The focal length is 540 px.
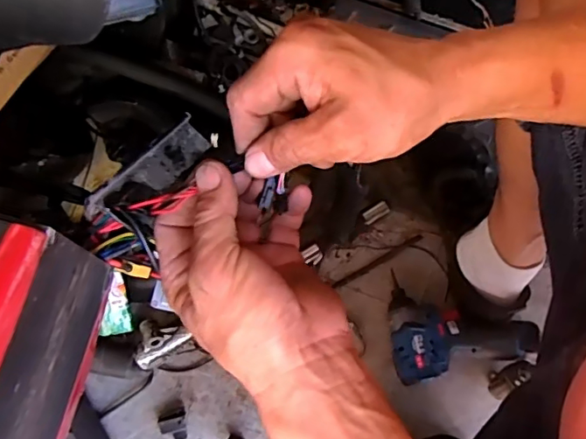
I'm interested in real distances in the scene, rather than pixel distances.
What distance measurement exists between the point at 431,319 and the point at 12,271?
60.3 cm

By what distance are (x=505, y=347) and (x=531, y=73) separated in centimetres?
49.0

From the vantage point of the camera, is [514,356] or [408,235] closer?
[514,356]

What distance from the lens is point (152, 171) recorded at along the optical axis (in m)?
0.302

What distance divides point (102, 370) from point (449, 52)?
2.046ft

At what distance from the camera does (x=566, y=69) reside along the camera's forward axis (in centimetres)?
28.6

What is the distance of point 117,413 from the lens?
2.362 feet

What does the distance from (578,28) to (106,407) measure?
689 millimetres

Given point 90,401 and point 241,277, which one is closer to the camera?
point 241,277

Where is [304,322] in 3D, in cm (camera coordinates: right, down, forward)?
(0.6, 5.4, 28.1)

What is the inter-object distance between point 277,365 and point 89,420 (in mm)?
546

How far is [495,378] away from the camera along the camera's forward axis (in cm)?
69.7

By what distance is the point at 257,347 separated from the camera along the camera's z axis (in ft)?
0.884

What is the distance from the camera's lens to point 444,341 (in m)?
0.688

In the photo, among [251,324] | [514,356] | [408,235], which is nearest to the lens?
[251,324]

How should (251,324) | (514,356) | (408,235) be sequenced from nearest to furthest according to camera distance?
(251,324) → (514,356) → (408,235)

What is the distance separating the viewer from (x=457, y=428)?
27.98 inches

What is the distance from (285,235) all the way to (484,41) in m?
0.167

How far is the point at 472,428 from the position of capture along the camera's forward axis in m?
0.705

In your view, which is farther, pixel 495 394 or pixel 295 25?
pixel 495 394

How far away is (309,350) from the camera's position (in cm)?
27.9

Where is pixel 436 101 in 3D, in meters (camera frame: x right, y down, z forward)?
(0.075, -0.062, 0.281)

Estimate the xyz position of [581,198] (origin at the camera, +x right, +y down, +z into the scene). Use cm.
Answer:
(22.7, -1.6, 42.4)
